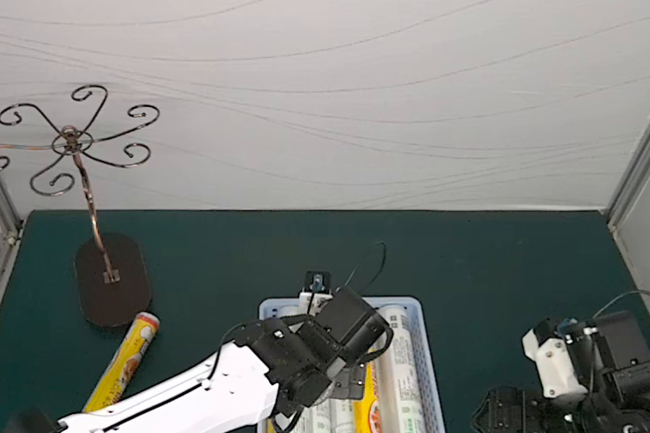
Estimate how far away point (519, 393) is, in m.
0.68
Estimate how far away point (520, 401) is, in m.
0.68
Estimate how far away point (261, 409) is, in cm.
54.8
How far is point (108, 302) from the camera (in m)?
1.09
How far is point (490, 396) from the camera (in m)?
0.70
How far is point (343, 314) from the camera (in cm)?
63.6
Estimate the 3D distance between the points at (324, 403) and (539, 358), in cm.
26.3
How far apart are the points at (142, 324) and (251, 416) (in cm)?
52.4
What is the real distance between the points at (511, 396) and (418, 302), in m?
0.33
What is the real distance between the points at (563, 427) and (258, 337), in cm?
32.3
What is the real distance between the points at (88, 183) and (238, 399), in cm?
57.4
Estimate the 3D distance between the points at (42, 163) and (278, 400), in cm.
50.1
